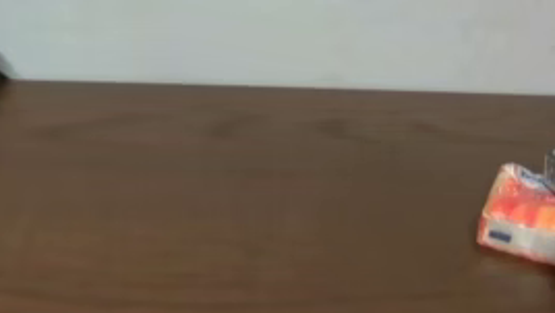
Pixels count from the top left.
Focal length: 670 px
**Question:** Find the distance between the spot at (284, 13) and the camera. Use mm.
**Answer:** 606 millimetres

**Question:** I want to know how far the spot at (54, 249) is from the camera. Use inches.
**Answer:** 15.4 inches

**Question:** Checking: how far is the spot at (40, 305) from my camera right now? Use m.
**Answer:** 0.349 metres

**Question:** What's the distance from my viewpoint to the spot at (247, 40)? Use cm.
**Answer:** 61.4 centimetres

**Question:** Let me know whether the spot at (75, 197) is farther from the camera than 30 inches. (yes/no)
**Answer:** no

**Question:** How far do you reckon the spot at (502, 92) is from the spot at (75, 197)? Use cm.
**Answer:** 41.5 centimetres

